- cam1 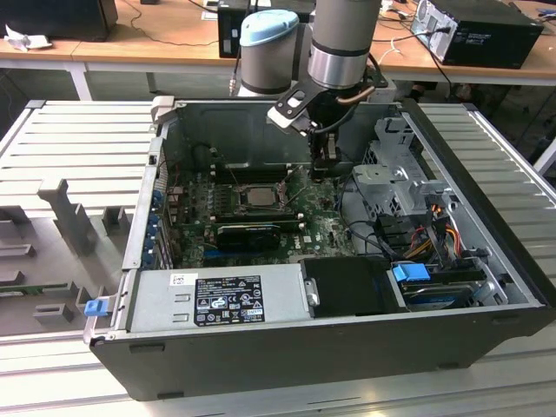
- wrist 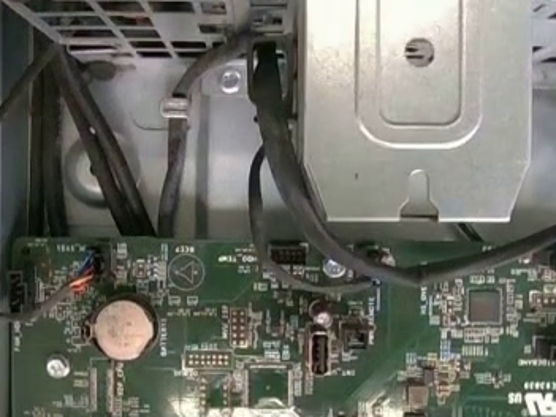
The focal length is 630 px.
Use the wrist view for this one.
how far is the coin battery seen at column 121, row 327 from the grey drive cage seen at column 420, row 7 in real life About 13.8cm
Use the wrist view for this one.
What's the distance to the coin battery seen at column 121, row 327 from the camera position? About 20.9cm
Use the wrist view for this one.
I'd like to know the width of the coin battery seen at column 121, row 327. About 2.1cm
